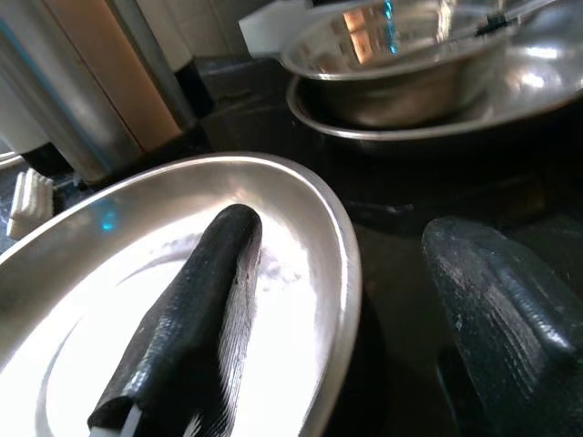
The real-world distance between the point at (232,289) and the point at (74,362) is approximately 13.4 centimeters.
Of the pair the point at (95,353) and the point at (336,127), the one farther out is the point at (336,127).
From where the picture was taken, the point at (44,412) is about 14.3 centimeters away.
